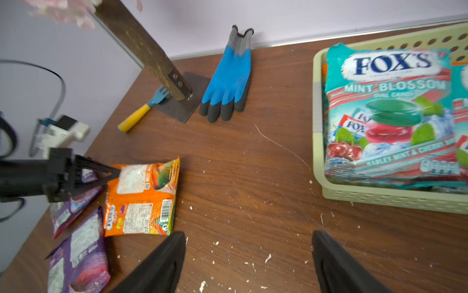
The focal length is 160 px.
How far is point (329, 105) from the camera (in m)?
0.23
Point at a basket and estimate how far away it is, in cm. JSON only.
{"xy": [426, 198], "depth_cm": 16.3}
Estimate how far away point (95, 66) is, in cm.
57.1
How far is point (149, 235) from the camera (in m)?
0.32
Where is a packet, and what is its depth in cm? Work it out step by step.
Location: (140, 200)
Opposite edges: (141, 164), (142, 233)
Size in the image = √((142 - 141)² + (233 - 164)²) = 69 px
Actual size ≈ 13.5 cm
Distance = focal length × actual size / size in the image = 160 × 13.5 / 69 = 31.3 cm
